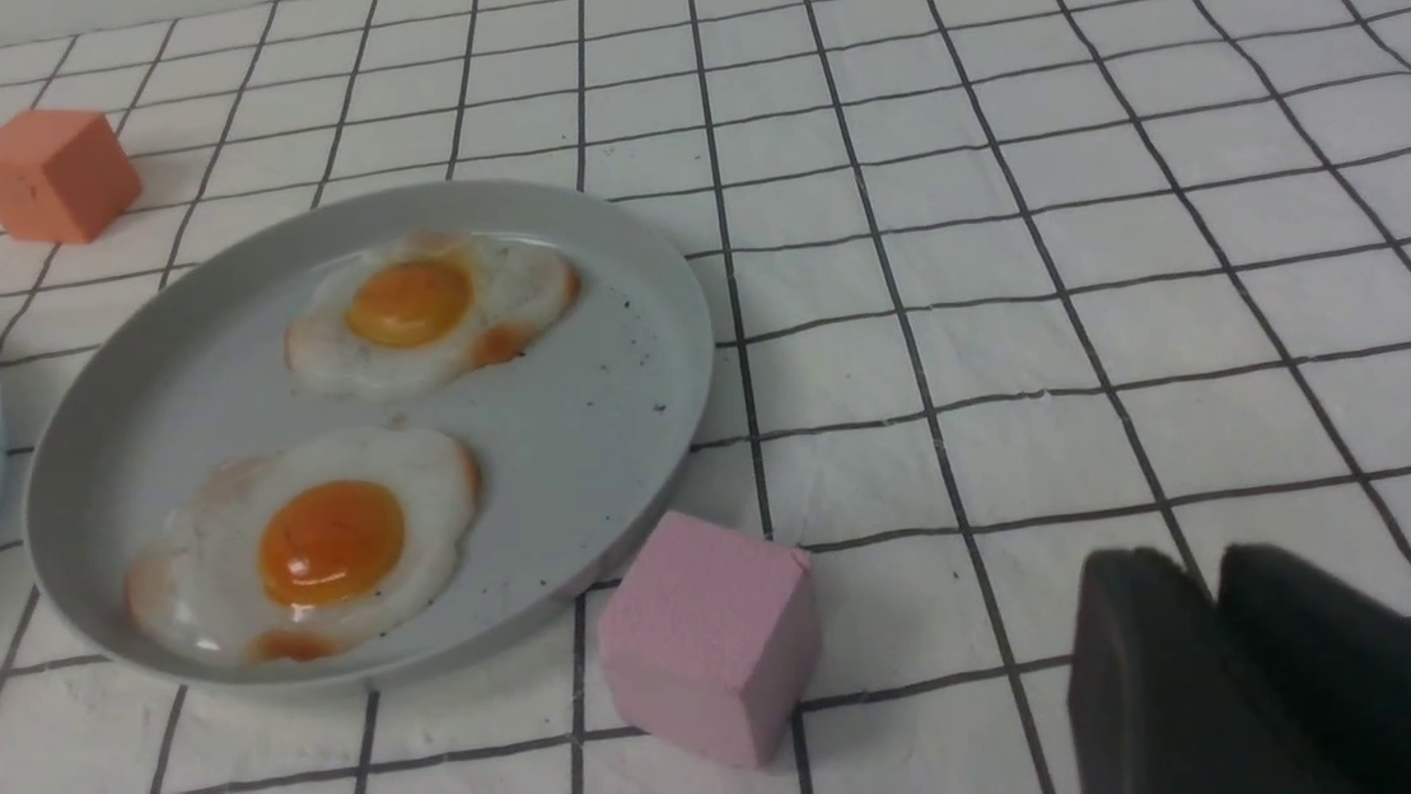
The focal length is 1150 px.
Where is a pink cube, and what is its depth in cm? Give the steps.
Location: (710, 626)
Endpoints: (668, 740), (749, 537)
Span in the image = √((749 − 668)² + (740 − 537)²) = 219 px
Actual span ≈ 4.7 cm
Depth = focal length × actual span / span in the image = 1150 × 4.7 / 219 = 24.7 cm
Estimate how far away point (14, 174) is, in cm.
40.5
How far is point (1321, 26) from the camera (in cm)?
41.8
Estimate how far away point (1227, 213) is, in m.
0.352
